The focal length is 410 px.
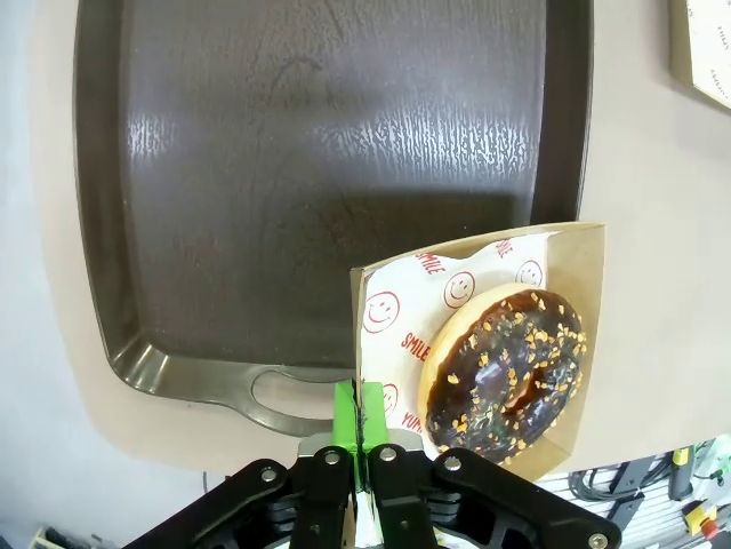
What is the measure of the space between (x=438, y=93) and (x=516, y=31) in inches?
2.40

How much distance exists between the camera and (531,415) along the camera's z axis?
171mm

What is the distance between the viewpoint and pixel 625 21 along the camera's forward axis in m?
0.19

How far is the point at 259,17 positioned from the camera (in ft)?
0.62

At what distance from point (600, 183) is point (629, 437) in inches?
9.54

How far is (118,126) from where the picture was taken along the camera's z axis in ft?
0.68

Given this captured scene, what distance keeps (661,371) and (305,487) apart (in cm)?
33.0

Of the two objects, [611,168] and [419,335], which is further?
[611,168]

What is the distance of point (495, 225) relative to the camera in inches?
9.19

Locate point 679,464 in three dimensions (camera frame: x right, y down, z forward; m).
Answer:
(0.521, 0.307, 0.490)

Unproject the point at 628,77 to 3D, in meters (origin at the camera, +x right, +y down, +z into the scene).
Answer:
(0.167, -0.128, 0.201)

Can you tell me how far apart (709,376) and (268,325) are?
0.40 meters

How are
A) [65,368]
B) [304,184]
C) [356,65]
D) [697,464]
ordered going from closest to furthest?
[356,65], [304,184], [65,368], [697,464]

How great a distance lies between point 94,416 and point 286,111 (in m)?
0.30

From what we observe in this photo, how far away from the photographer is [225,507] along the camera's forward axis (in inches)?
3.24

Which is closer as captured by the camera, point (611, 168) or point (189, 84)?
point (189, 84)

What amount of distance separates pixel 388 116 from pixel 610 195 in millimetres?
150

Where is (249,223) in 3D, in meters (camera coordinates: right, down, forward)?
(-0.066, -0.032, 0.232)

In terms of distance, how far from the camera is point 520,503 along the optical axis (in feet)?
0.26

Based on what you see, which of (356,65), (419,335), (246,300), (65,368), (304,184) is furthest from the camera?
(65,368)

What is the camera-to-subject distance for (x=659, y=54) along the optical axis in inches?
7.61

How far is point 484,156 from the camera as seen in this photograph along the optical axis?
218 mm

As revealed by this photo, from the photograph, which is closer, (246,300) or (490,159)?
(490,159)
